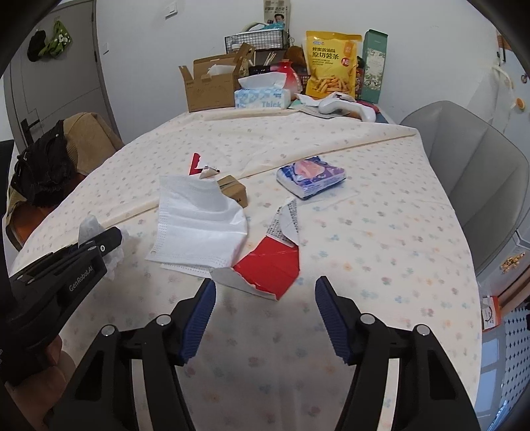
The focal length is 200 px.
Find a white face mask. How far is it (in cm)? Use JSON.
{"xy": [198, 225], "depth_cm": 18.5}
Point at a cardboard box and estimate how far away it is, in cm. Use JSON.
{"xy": [211, 86], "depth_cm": 48.3}
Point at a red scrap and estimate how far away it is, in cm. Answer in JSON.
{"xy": [195, 164], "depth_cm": 27.2}
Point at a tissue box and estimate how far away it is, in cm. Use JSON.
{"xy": [261, 96], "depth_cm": 44.6}
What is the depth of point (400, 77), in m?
0.575
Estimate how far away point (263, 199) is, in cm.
22.8
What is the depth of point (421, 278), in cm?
14.6
